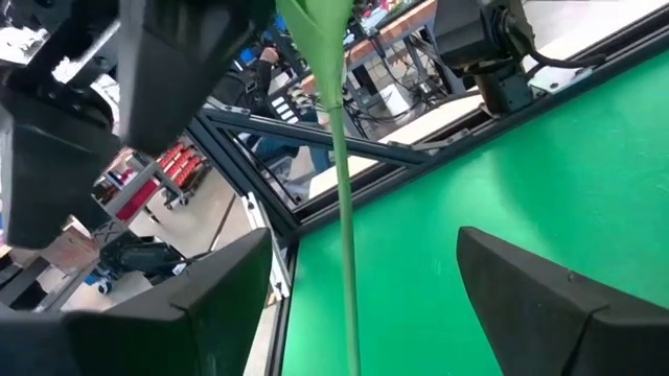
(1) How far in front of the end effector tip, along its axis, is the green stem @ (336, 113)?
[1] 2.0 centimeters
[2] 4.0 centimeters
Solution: 2
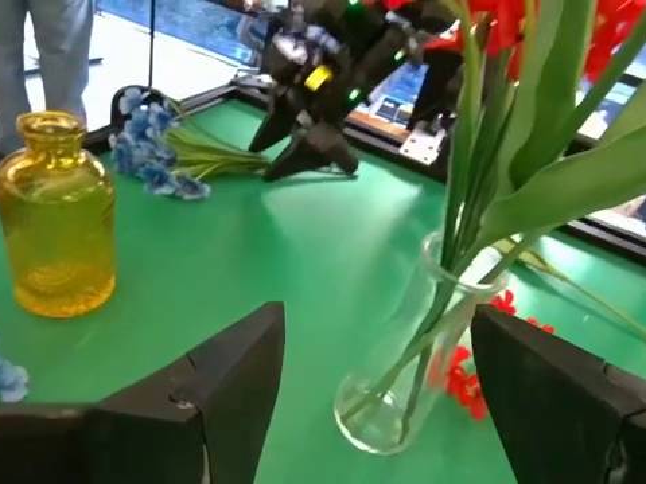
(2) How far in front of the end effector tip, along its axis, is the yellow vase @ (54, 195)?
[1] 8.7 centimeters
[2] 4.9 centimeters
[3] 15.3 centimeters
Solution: 3
